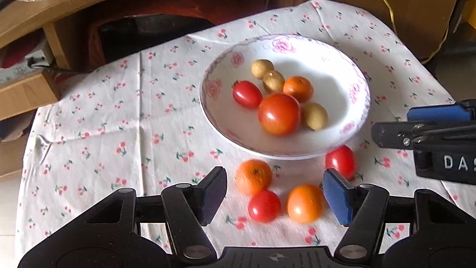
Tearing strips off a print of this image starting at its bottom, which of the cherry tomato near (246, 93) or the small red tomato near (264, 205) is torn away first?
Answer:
the small red tomato
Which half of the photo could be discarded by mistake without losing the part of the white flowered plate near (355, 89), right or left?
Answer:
left
